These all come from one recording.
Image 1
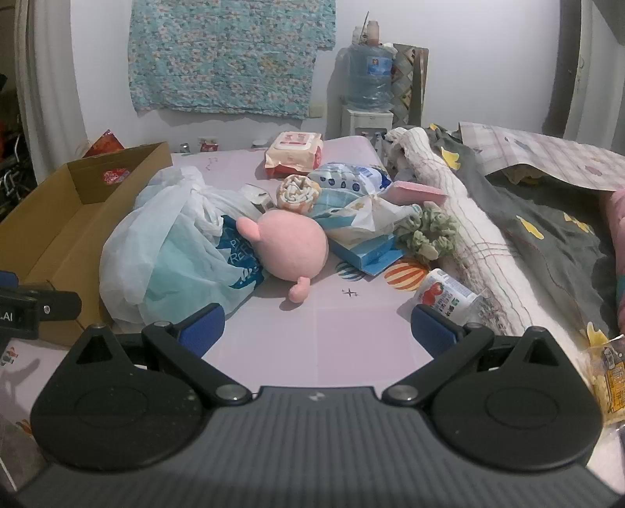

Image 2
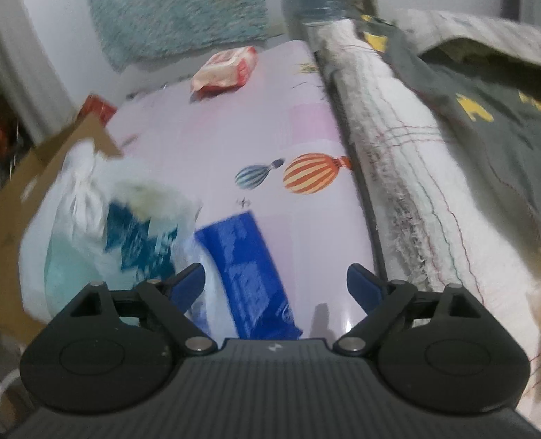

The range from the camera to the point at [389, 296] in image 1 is 13.3 inches.
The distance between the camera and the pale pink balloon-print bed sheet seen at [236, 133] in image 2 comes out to 15.2 inches.
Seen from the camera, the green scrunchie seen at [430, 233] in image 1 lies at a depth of 14.4 inches.
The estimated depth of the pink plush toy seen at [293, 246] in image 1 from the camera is 11.8 inches.
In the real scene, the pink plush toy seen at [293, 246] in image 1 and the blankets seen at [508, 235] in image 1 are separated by 11.9 inches, point to point.
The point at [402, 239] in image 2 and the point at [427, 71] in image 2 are 10.5 inches apart.
